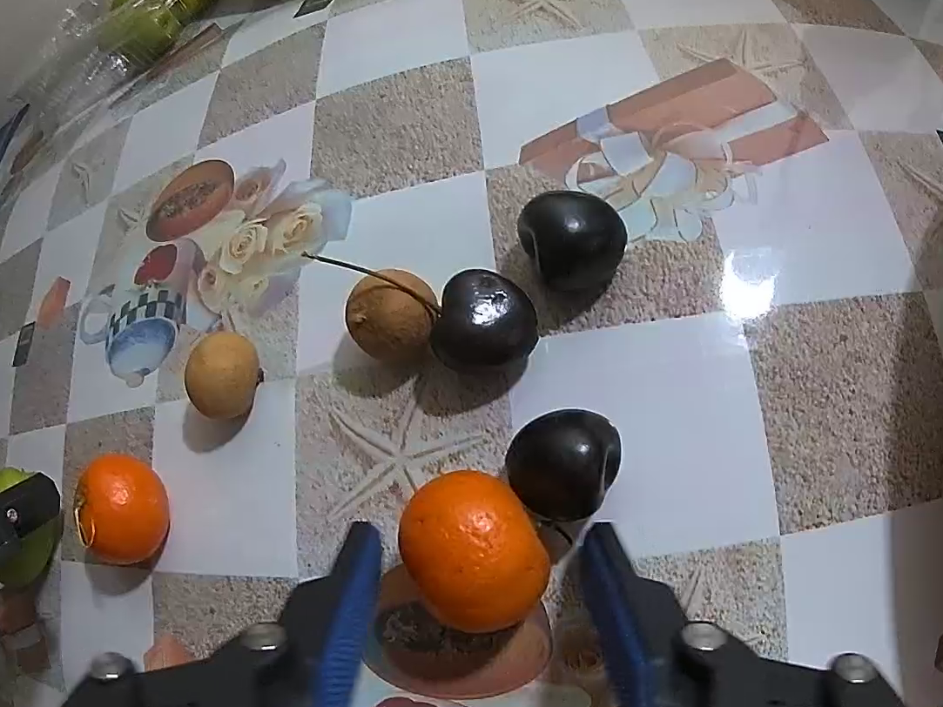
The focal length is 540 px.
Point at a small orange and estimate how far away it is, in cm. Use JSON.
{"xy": [476, 561], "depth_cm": 10.1}
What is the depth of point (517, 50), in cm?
17.3
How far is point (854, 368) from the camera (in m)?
0.120
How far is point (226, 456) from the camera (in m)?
0.160
